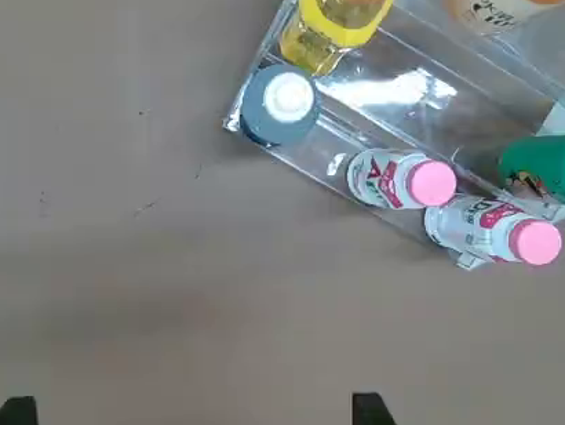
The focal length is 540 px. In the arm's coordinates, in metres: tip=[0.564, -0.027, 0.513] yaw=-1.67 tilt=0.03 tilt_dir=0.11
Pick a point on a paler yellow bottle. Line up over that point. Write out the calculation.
Paler yellow bottle: pixel (341, 4)
Where the gripper would land: (226, 221)
Offset right in the picture ≈ 0.083 m
Offset up in the picture ≈ 0.174 m
Picture right, in the arm's axes = (cos(yaw), sin(yaw)) = (cos(-1.67), sin(-1.67)) = (-0.099, -0.995)
Picture up, in the arm's axes = (-sin(yaw), cos(yaw)) = (0.995, -0.099)
Move = offset right * picture right + offset up * picture up = 0.083 * (-0.099, -0.995) + 0.174 * (0.995, -0.099) = (0.165, -0.100) m
New position = tip + move = (0.564, -0.027) + (0.165, -0.100) = (0.729, -0.127) m
Distance to move = sqrt(0.165^2 + (-0.100)^2) = 0.193 m
Lined up before moving (within 0.02 m)? 0.193 >= 0.02, so no
